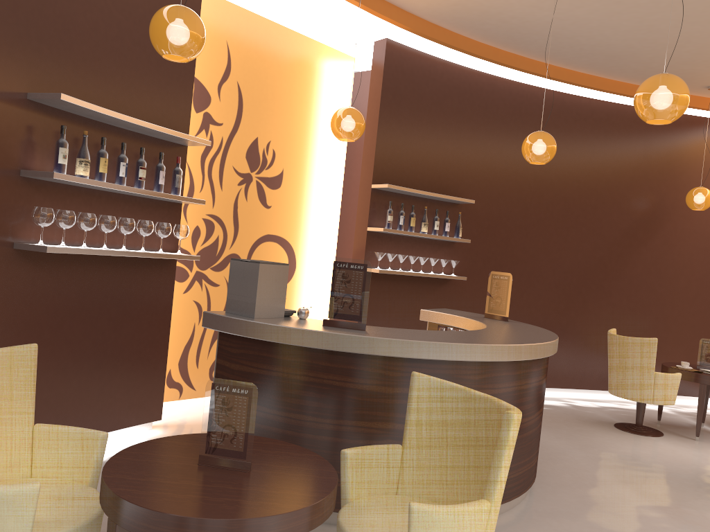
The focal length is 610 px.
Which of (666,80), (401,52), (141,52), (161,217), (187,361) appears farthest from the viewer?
(401,52)

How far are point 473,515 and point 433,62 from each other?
5.53 meters

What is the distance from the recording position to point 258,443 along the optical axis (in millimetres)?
2677

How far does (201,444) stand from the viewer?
2375 mm

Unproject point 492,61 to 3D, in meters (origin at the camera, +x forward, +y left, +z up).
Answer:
(6.91, -1.55, 2.30)

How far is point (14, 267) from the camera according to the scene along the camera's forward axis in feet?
11.7

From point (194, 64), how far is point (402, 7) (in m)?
2.36

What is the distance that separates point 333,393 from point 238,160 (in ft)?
10.8

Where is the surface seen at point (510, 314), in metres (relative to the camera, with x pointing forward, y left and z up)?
(7.54, -1.91, -0.59)

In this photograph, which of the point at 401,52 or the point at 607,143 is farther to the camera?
the point at 607,143

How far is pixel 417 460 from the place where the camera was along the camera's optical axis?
2.84 meters

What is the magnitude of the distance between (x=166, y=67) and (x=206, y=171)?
1.41 metres

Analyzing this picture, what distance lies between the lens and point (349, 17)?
20.1 ft

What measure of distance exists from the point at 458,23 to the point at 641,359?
3869 mm

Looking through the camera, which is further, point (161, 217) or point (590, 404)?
point (590, 404)

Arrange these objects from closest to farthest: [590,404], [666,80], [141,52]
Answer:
[666,80] → [141,52] → [590,404]

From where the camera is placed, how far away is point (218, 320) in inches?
145

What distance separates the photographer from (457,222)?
695 cm

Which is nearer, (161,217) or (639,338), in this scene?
(161,217)

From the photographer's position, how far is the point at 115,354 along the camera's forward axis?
4366 millimetres

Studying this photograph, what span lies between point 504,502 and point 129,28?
3979 mm

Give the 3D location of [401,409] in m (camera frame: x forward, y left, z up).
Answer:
(3.46, -0.26, -0.80)

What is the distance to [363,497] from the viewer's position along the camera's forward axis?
2.74 meters
